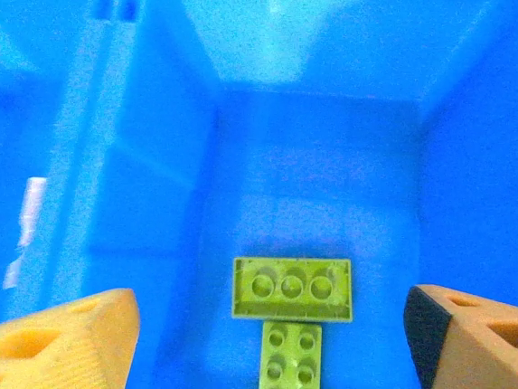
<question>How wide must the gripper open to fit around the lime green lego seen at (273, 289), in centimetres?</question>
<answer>About 3.1 cm</answer>
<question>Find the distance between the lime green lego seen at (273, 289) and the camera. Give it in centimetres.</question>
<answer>About 19.0 cm</answer>
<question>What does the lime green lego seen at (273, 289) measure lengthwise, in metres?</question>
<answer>About 0.064 m</answer>
